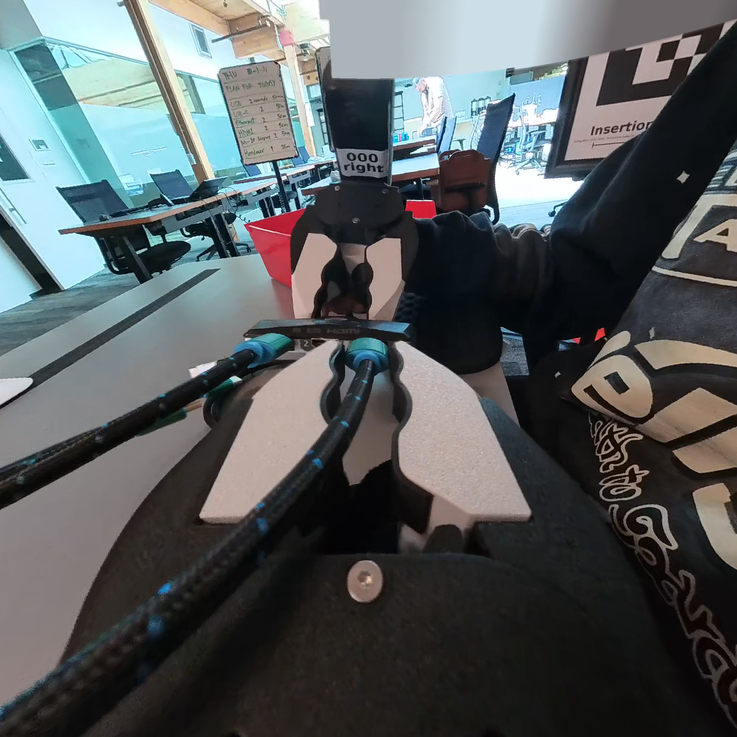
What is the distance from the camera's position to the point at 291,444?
7.9cm

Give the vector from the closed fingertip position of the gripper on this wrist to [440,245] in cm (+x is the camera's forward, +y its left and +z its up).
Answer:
(18.2, -7.7, 12.0)

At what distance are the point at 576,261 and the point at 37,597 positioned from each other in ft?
1.608

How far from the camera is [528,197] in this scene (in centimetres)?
389.2

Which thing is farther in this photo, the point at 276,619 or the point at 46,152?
the point at 46,152

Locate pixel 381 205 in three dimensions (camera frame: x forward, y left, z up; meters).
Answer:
(0.251, -0.010, 0.132)

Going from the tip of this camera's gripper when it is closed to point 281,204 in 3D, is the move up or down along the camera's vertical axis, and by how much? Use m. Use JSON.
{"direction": "up", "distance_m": 2.284}

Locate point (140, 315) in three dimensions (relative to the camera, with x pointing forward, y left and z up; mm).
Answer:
(568, 419, 97)

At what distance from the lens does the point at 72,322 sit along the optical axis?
1.935ft

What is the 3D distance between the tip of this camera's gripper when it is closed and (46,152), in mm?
6290

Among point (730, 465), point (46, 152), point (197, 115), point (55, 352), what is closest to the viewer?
point (730, 465)

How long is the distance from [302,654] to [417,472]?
0.127 ft

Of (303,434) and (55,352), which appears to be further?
(55,352)

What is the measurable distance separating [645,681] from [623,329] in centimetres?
25.2

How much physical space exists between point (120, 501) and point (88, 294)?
15.281 ft

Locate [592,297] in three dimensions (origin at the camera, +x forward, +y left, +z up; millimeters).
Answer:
(317, -230, 72)

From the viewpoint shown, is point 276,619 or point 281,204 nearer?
point 276,619

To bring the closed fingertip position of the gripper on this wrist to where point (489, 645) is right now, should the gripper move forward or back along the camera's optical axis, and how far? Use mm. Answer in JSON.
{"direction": "back", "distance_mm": 101}

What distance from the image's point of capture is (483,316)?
329mm

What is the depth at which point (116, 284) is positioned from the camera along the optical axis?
12.245ft

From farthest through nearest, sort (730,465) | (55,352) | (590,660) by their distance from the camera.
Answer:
(55,352)
(730,465)
(590,660)

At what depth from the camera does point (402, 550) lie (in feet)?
0.550

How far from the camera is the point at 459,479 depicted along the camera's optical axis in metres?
0.070

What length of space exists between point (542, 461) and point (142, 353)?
50.9cm

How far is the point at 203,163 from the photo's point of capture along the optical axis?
397.1 cm

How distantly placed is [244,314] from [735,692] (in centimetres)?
54.7

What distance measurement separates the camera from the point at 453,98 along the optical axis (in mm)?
4746
